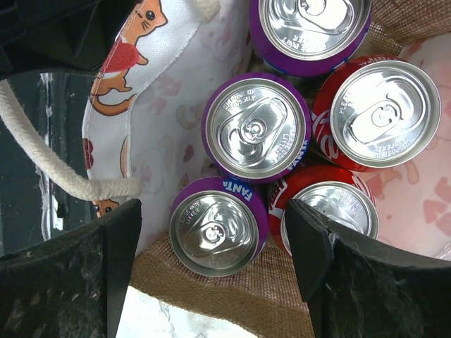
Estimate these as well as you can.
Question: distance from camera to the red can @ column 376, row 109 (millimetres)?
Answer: 139

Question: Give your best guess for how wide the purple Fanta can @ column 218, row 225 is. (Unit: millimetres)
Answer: 59

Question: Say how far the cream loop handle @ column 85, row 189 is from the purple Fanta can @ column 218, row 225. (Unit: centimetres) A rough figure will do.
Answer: 7

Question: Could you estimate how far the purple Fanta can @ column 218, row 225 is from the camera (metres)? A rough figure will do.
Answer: 0.16

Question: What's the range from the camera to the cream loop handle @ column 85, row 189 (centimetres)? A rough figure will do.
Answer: 13

